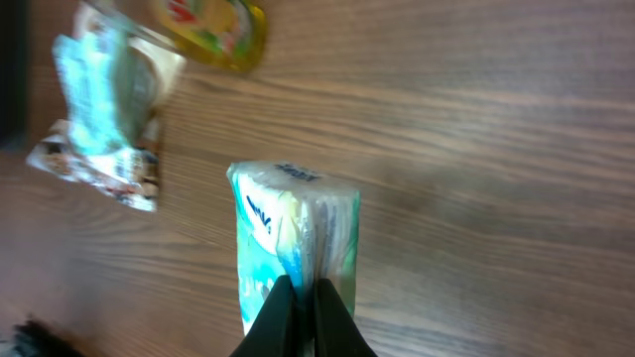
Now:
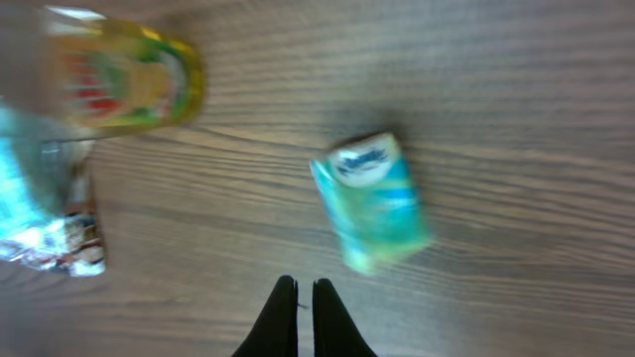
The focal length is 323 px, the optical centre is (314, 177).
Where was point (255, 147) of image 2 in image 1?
[299, 95]
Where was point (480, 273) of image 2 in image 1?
[509, 231]
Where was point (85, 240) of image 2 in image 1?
[146, 175]
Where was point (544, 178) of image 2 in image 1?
[582, 125]
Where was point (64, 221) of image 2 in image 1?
[135, 152]
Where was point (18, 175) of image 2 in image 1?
[112, 100]
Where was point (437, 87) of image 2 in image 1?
[469, 35]
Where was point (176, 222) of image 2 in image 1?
[221, 165]
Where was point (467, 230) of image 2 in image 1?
[496, 181]
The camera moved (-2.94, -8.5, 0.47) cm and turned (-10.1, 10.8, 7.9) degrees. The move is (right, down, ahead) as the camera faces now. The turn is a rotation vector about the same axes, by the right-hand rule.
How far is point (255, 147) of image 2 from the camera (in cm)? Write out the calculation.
Same point in image 1: (299, 95)
Lens distortion: small
Corrected for the turn = (299, 95) rotated by (10.1, -10.8, -7.9) degrees = (217, 35)
Parallax in y = 35 - 147 = -112 px
Pixels from centre = 35 - 177 = -142 px
Depth = (focal length * move down - pixels from centre * move ahead) / parallax = (323 * (-8.5) - (-142) * 0.47) / (-112) = (-2745.5 - (-66.74)) / (-112) = -2678.76 / (-112) = 23.9 cm
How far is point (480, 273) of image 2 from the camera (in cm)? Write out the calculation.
Same point in image 1: (509, 231)
Lens distortion: small
Corrected for the turn = (509, 231) rotated by (10.1, -10.8, -7.9) degrees = (434, 151)
Parallax in y = 151 - 273 = -122 px
Pixels from centre = 151 - 177 = -26 px
Depth = (focal length * move down - pixels from centre * move ahead) / parallax = (323 * (-8.5) - (-26) * 0.47) / (-122) = (-2745.5 - (-12.22)) / (-122) = -2733.28 / (-122) = 22.4 cm
